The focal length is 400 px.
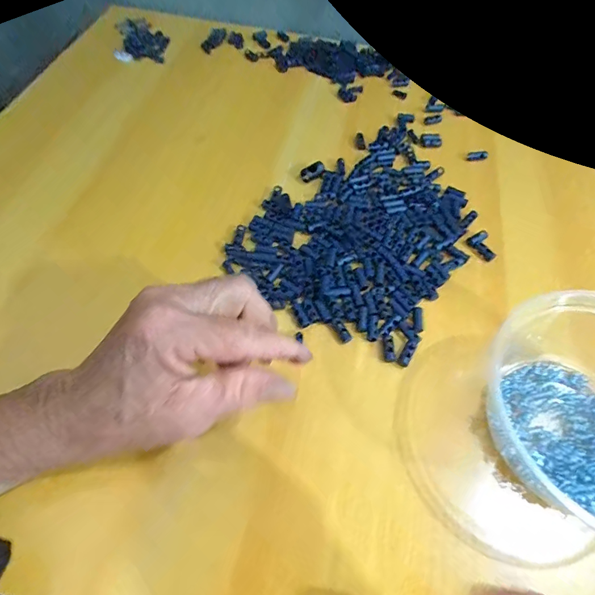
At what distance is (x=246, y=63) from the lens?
45.4 centimetres

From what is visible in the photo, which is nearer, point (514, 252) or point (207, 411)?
point (207, 411)

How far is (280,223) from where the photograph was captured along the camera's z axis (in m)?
0.329

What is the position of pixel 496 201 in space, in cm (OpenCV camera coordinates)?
(18.0, -8.7, 36.1)

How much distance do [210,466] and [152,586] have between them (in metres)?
0.063

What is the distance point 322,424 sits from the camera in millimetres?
246

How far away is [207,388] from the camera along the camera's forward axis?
0.198 m

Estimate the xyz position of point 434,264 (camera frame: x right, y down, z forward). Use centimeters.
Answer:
(10.8, -2.6, 31.6)

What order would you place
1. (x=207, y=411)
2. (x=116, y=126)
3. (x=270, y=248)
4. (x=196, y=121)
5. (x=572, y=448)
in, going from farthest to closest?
1. (x=196, y=121)
2. (x=116, y=126)
3. (x=270, y=248)
4. (x=572, y=448)
5. (x=207, y=411)

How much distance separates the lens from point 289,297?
292 mm

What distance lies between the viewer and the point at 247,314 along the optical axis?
21.5cm

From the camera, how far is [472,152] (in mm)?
390

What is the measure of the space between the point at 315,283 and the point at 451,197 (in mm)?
158

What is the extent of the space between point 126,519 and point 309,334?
155 millimetres

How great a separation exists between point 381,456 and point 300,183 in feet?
0.772

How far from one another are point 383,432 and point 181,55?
44.9 cm

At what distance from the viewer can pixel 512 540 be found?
0.223 metres

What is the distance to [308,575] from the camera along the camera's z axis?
0.212 meters

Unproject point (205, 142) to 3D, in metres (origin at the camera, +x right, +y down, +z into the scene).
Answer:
(-0.092, -0.156, 0.401)

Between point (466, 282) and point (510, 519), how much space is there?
16.3 centimetres

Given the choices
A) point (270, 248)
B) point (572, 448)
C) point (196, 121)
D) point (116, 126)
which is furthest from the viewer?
point (196, 121)

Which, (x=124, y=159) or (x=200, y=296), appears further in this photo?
(x=124, y=159)
